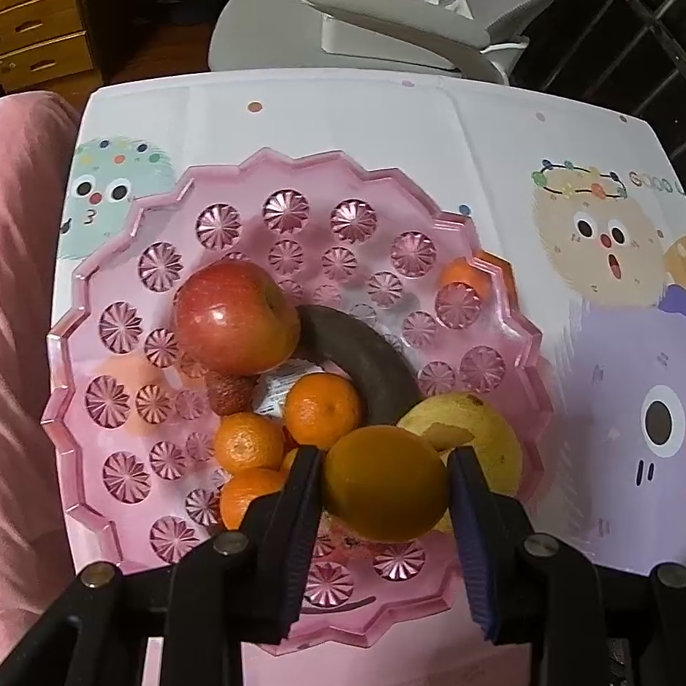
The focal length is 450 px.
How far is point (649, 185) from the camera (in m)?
0.438
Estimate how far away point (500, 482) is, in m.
0.196
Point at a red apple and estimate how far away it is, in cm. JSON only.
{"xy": [237, 321], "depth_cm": 21.7}
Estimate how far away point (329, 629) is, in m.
0.192
